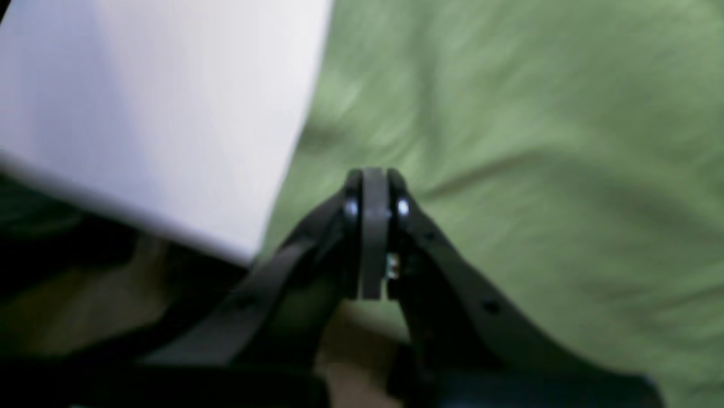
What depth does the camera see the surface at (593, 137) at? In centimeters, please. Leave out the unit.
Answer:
18.1
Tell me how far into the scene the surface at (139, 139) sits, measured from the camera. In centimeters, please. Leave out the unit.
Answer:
20.2
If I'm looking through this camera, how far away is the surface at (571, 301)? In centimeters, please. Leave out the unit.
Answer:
18.6
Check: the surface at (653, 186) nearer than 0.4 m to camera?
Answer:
yes
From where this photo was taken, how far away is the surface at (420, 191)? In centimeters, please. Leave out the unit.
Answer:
18.9
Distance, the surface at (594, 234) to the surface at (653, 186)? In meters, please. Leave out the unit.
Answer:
0.044
